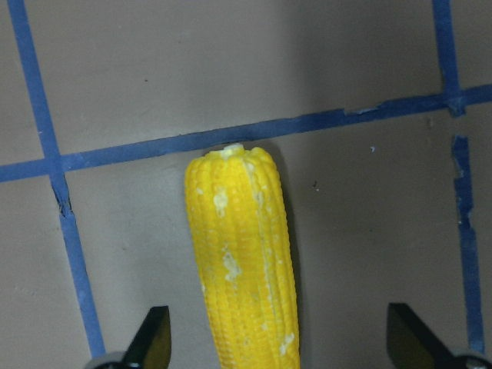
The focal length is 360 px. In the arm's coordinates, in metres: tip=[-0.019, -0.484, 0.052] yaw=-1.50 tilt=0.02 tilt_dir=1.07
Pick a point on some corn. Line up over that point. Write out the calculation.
Corn: at (234, 201)
Going straight down, the gripper lands at: (274, 300)
Error right in the picture ~ -0.018 m
Error up in the picture ~ 0.049 m
Picture right, in the arm's axes = (cos(yaw), sin(yaw)) = (cos(-1.50), sin(-1.50)) = (0.071, -0.997)
Picture up, in the arm's axes = (-sin(yaw), cos(yaw)) = (0.997, 0.071)
Move = error right * picture right + error up * picture up = -0.018 * (0.071, -0.997) + 0.049 * (0.997, 0.071) = (0.048, 0.021) m
Goal = tip + move = (-0.019, -0.484) + (0.048, 0.021) = (0.029, -0.463) m
Distance to move = sqrt(0.048**2 + 0.021**2) = 0.052 m
Already lined up (within 0.02 m)? 0.052 >= 0.02, so no
